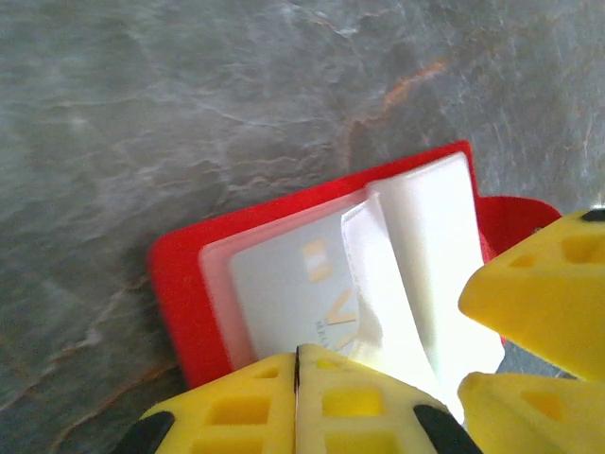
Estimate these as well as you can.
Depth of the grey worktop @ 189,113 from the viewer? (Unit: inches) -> I'd say 4 in.
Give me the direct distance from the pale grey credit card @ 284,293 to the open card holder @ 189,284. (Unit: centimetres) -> Estimated: 3 cm.
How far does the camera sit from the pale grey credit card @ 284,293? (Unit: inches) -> About 4 in from the camera.
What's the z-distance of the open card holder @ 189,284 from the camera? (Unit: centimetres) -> I'd estimate 9 cm.
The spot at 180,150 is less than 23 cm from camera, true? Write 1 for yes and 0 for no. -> 1
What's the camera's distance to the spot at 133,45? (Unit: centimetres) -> That's 9 cm.
